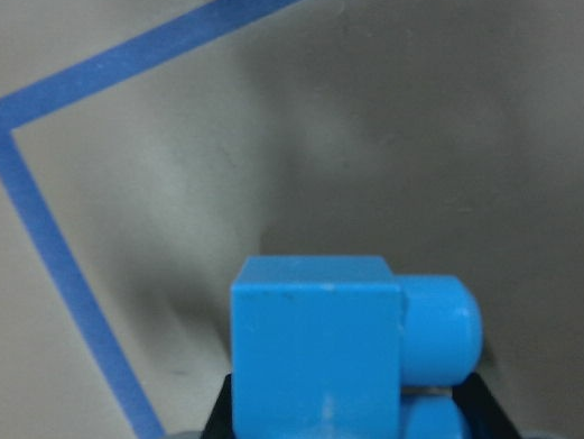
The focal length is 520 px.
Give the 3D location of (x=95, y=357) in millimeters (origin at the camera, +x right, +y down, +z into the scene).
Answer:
(-69, 49, 189)

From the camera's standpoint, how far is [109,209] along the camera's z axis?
0.586 ft

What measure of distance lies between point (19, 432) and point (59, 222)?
82 mm

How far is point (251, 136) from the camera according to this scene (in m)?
0.171

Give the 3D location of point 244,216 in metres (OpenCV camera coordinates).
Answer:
(-0.016, -0.001, 0.176)

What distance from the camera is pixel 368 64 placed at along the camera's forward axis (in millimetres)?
163

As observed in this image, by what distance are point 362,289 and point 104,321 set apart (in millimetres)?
108

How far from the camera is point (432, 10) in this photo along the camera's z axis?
159 mm

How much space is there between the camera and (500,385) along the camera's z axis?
17.8cm

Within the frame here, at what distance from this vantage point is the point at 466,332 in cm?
12.2

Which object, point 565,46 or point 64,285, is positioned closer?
point 565,46

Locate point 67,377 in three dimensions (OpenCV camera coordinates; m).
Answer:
(-0.080, 0.057, 0.191)

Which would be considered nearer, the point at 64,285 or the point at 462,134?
the point at 462,134

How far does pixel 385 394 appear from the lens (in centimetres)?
11.9

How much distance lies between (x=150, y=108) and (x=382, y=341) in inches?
4.21

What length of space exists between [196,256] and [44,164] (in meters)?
0.059

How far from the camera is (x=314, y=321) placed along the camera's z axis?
117mm

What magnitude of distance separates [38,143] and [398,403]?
0.140 metres

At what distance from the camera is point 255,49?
0.542ft

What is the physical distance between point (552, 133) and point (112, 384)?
0.173 meters

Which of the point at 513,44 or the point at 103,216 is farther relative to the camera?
the point at 103,216
